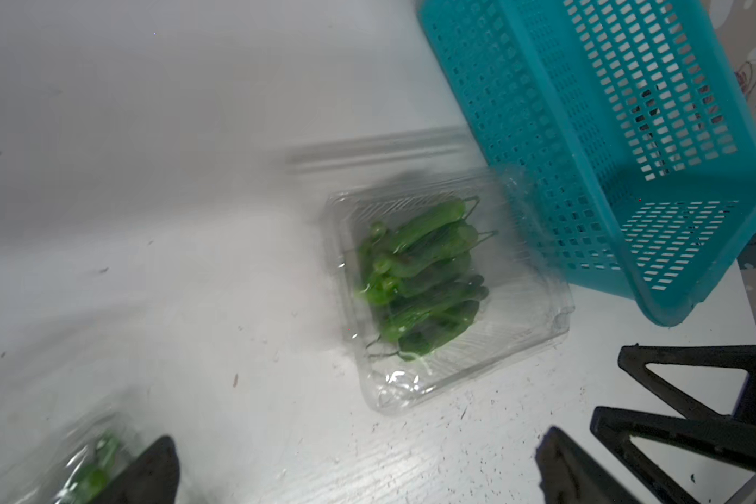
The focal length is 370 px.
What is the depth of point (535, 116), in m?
0.274
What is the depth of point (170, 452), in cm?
9.2
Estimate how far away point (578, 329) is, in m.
0.373
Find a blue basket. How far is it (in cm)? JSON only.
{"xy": [566, 20], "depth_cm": 42.2}
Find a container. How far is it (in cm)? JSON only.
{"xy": [392, 204], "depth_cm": 31.1}
